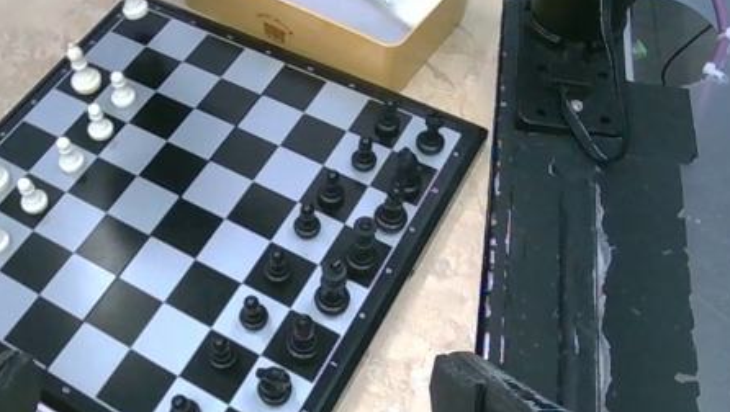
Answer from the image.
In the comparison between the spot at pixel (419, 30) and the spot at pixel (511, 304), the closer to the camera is the spot at pixel (511, 304).
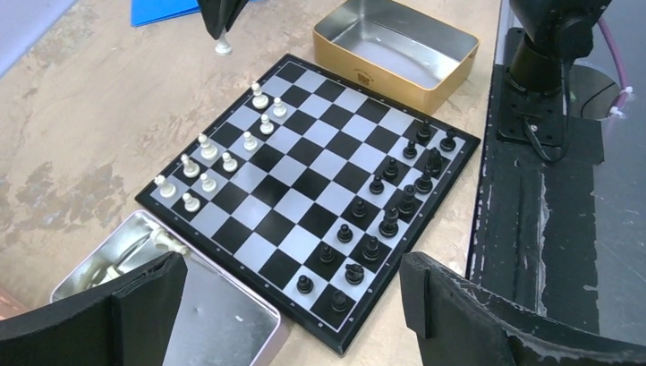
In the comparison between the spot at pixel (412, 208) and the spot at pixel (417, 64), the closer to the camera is the spot at pixel (412, 208).
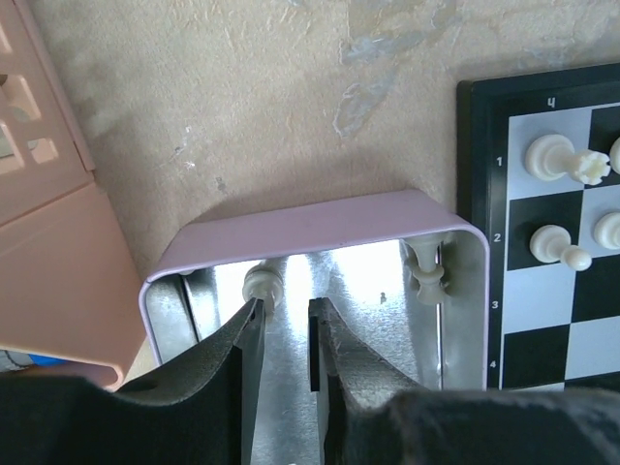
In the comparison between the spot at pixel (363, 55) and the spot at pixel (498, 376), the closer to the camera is the spot at pixel (363, 55).
